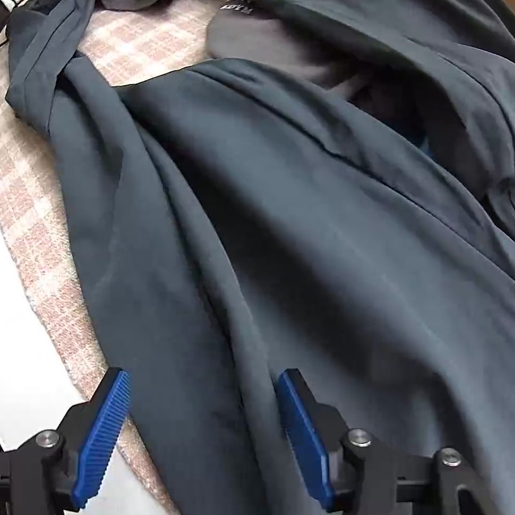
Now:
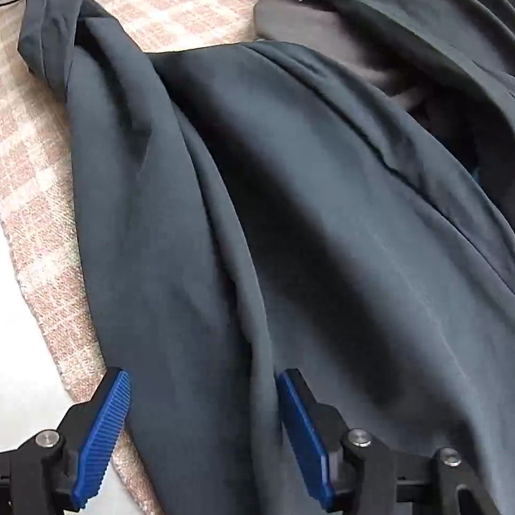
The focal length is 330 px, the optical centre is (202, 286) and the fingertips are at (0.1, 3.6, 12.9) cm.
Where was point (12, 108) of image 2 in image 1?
[7, 148]
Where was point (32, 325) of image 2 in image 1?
[41, 332]
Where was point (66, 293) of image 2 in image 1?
[68, 302]
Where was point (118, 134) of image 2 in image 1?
[96, 161]
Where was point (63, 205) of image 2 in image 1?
[59, 227]
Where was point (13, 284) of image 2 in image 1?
[23, 299]
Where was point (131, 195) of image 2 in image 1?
[112, 212]
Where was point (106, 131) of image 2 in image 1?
[86, 159]
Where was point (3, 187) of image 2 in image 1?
[7, 219]
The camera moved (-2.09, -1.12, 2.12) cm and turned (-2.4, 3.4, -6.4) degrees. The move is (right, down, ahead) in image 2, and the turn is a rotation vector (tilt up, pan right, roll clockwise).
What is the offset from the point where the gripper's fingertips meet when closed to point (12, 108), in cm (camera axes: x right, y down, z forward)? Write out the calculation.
Match in image 1: (7, 148)
Lens distortion: too large to triangulate
Depth by eye ≈ 18.1 cm
Right of the camera ≈ -13.6 cm
Down from the camera ≈ -12.7 cm
From the fingertips = (right, down, depth) - fingertips = (-13.6, -12.7, 18.1) - (0.1, 3.6, 12.9) = (-13.7, -16.3, 5.2) cm
Would the fingertips close on that exact spot? no
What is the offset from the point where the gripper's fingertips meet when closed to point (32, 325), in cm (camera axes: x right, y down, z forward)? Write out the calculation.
Match in image 1: (41, 332)
Lens distortion: large, but it mostly cancels out here
With the camera's turn undone = (41, 332) rotated by (2.4, -3.4, 6.4) degrees = (13, 299)
Disparity in y = 299 - 325 = -26 px
Pixels from centre = 299 - 286 = 13 px
Depth = (focal length × move down - pixels from centre × move ahead) / disparity = (330 × (-1.12) - 13 × 2.12) / (-26) = (-369.6 - 27.56) / (-26) = -397.16 / (-26) = 15.3 cm
Right of the camera ≈ -8.8 cm
Down from the camera ≈ 2.0 cm
From the fingertips = (right, down, depth) - fingertips = (-8.8, 2.0, 15.3) - (0.1, 3.6, 12.9) = (-8.9, -1.6, 2.4) cm
Would the fingertips close on that exact spot? no
